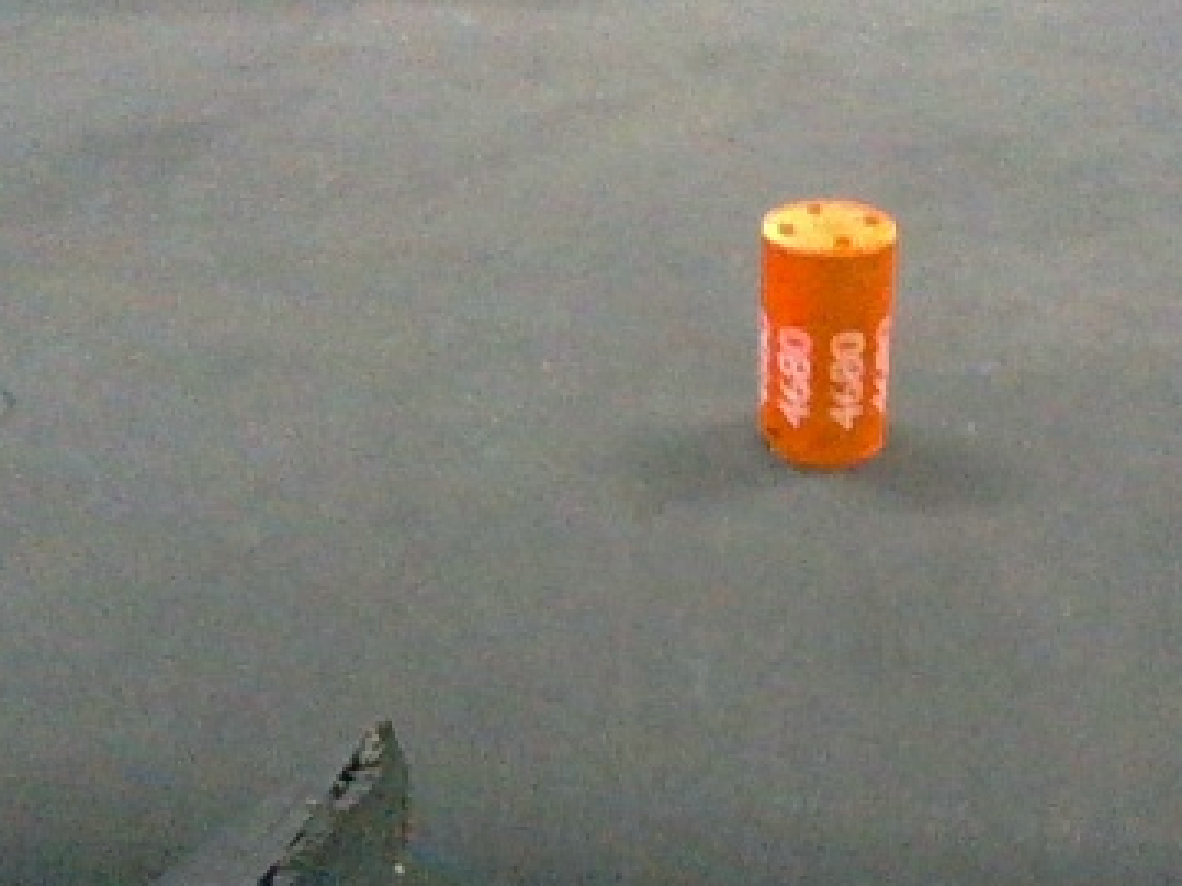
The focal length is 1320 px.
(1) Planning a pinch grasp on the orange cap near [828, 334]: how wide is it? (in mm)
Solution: 44 millimeters
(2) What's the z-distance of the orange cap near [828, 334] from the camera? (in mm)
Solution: 437 millimeters
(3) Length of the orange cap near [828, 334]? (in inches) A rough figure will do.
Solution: 4 inches
